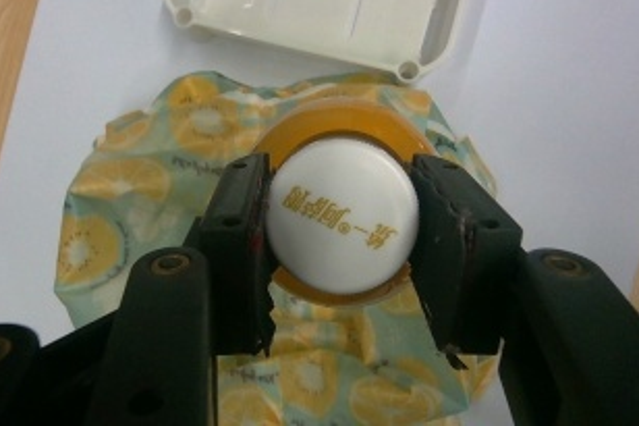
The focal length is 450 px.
Input: Can you estimate how wide the white cap actually is?
Output: Measured across, the white cap comes to 3.0 cm.
